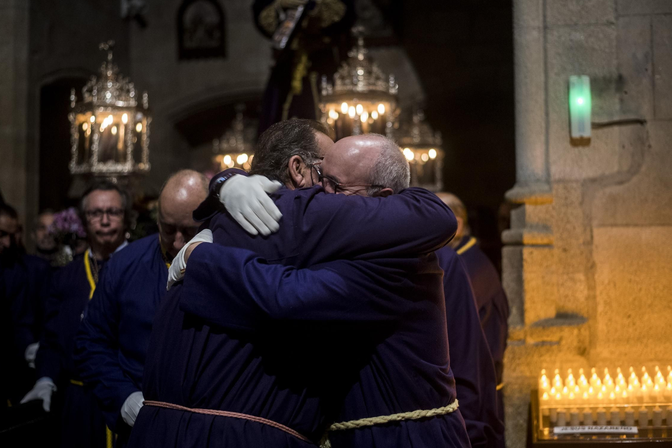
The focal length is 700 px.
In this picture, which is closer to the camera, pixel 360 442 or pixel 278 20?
pixel 360 442

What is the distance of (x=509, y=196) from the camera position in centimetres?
424

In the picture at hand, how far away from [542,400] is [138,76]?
8.74 meters

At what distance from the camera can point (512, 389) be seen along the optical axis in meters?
4.15

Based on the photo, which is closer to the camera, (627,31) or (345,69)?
(627,31)

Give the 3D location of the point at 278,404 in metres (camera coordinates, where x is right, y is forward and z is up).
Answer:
(-0.16, 1.97, -0.51)

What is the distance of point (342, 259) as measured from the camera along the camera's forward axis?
1.94 metres

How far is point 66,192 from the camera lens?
29.8 ft

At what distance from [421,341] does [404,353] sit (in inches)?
2.8

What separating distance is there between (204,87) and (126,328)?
7.98 m

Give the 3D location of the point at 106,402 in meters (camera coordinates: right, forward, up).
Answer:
(-0.93, 2.83, -0.72)

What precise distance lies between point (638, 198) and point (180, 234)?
2687 millimetres

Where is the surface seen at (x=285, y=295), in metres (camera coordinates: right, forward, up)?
(-0.13, 1.83, -0.19)

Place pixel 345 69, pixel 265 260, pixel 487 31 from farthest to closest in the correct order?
pixel 487 31 → pixel 345 69 → pixel 265 260

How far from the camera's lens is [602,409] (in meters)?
3.27

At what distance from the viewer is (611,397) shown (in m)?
3.38

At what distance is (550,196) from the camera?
162 inches

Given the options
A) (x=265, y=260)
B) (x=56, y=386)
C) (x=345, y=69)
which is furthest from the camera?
(x=345, y=69)

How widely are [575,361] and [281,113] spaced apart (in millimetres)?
4116

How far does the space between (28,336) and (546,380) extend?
3.44m

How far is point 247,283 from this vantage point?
1.86m

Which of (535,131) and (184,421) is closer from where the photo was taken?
(184,421)

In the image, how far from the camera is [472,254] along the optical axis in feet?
14.0
